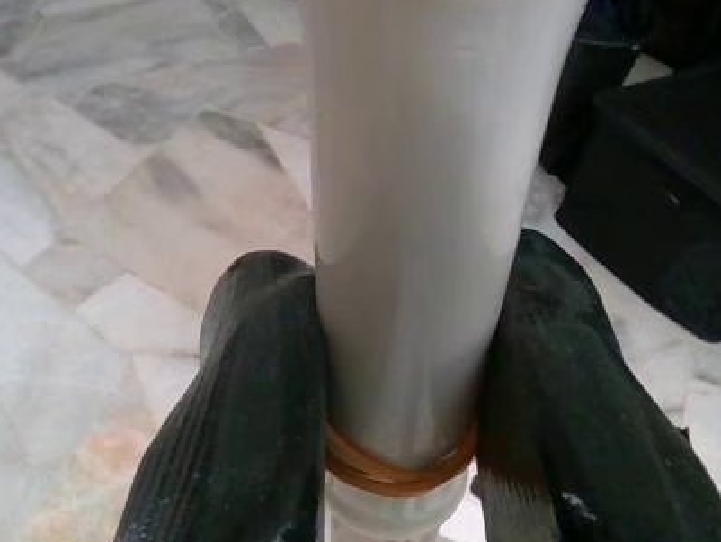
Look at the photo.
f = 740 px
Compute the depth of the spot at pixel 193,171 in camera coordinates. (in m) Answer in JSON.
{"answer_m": 1.261}
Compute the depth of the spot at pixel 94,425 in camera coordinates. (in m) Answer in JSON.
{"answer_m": 0.911}
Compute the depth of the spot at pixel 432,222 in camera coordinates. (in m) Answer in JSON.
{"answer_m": 0.067}
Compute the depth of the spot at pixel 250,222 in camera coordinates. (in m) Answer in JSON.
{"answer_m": 1.193}
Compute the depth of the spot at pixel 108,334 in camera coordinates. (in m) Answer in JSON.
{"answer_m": 1.008}
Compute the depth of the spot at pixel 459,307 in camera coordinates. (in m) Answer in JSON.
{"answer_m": 0.075}
